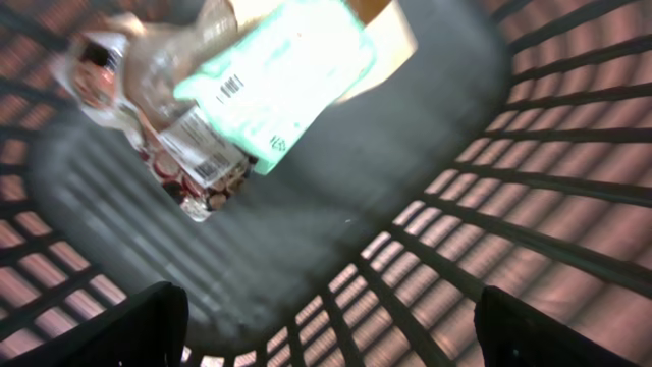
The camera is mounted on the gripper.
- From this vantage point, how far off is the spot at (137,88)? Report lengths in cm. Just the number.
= 20.5
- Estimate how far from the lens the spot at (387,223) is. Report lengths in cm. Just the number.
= 26.9
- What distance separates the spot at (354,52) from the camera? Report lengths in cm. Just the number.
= 22.2
